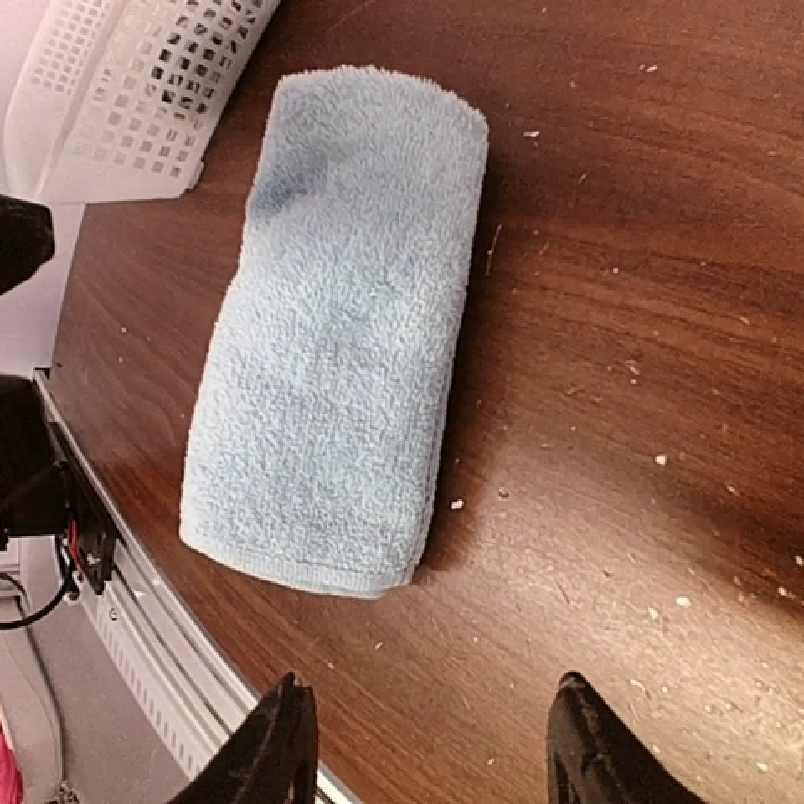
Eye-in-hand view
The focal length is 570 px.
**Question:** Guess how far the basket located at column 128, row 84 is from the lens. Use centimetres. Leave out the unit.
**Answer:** 23.9

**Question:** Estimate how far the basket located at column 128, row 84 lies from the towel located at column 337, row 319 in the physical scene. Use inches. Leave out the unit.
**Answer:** 8.0

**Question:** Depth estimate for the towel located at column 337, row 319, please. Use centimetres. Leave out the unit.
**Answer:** 16.6

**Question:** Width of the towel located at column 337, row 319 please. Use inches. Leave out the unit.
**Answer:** 3.0

